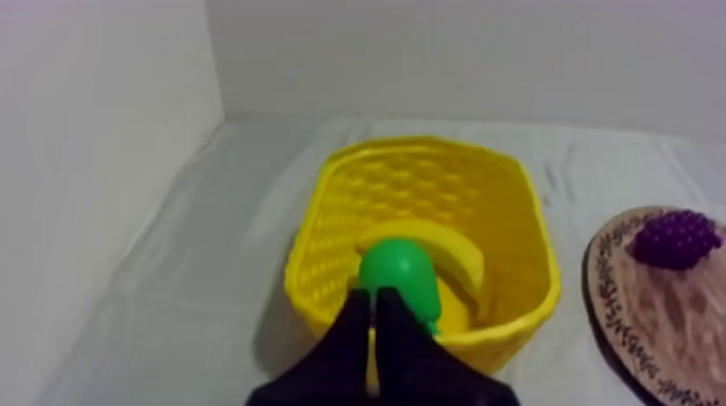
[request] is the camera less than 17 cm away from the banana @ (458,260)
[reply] no
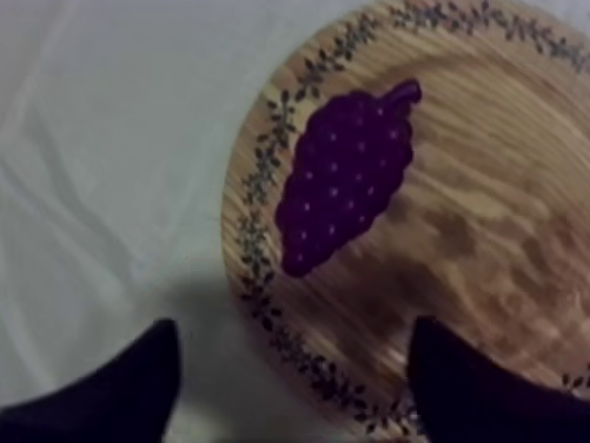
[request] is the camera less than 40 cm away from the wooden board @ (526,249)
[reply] yes
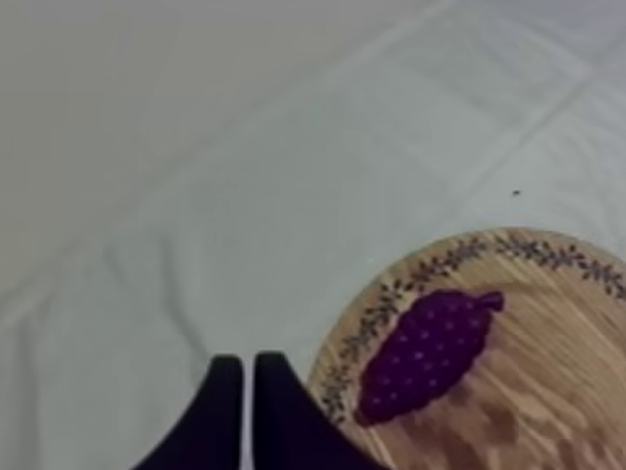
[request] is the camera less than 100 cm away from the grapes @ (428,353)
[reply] yes
